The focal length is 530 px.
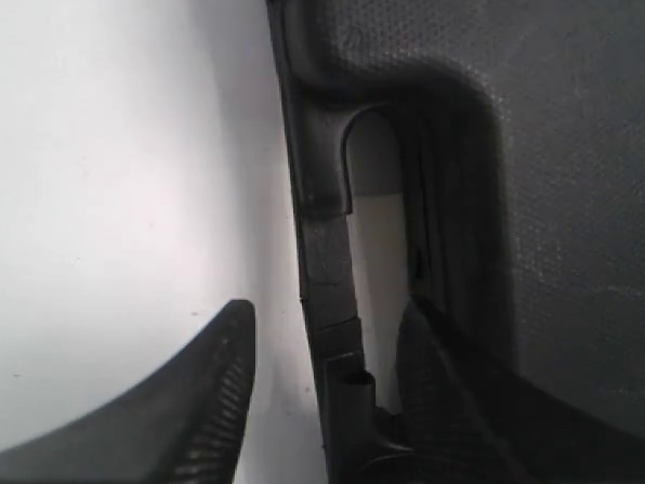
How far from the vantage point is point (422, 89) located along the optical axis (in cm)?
13.1

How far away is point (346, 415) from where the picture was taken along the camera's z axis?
14.9 centimetres

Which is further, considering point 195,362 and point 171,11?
point 171,11

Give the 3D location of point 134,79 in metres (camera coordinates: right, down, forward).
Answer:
(-0.059, -0.051, 0.168)

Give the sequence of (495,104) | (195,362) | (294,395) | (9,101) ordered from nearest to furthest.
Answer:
1. (195,362)
2. (495,104)
3. (9,101)
4. (294,395)

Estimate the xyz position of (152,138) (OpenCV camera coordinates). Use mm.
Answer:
(-55, -34, 171)

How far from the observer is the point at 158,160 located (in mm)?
173

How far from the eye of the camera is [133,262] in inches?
6.92

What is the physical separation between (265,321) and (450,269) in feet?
0.229

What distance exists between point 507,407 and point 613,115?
0.097 metres

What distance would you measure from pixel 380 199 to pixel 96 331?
0.104 metres

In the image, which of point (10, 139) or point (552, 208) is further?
point (10, 139)

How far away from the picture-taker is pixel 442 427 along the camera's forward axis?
0.092 m

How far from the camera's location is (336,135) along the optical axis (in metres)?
0.140

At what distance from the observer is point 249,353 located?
11.0cm

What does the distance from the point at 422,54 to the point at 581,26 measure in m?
0.043

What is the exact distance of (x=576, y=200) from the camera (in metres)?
0.137

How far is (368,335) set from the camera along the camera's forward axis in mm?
194

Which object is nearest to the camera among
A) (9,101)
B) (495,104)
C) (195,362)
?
(195,362)

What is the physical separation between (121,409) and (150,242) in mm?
110

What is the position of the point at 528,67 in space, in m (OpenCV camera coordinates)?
(0.051, -0.043, 0.131)

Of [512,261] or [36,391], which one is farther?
[36,391]
